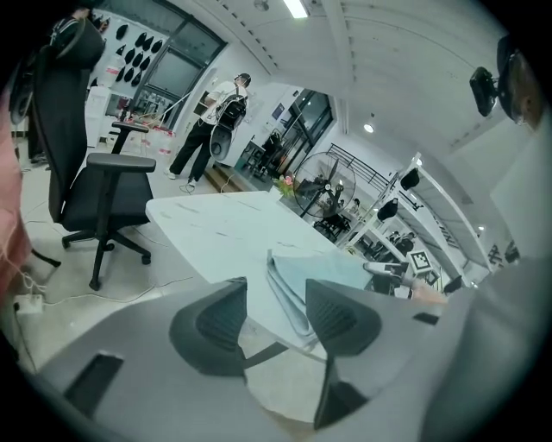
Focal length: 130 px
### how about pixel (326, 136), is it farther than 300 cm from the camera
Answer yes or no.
Yes.

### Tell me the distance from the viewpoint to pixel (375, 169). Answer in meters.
5.511

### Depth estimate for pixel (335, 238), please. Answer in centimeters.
289.4

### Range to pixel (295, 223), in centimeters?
65.3

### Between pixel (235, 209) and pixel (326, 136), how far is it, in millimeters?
7345

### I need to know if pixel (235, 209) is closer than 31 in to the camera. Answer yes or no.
Yes.

